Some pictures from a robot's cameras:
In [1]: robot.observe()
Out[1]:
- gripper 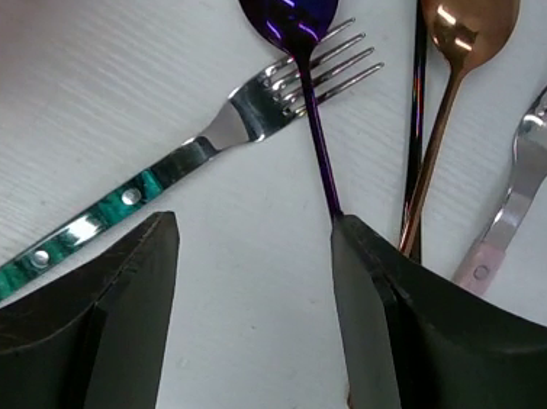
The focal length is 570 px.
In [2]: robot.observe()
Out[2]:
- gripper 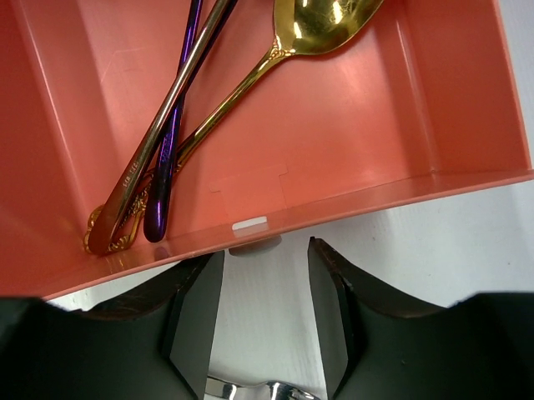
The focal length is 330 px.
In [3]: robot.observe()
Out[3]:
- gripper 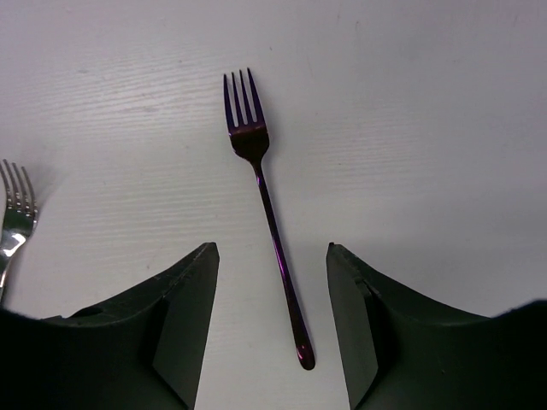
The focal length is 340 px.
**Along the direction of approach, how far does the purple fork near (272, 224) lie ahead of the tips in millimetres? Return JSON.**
{"value_mm": 55}

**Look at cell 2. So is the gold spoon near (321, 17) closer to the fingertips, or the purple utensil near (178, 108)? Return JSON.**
{"value": "purple utensil"}

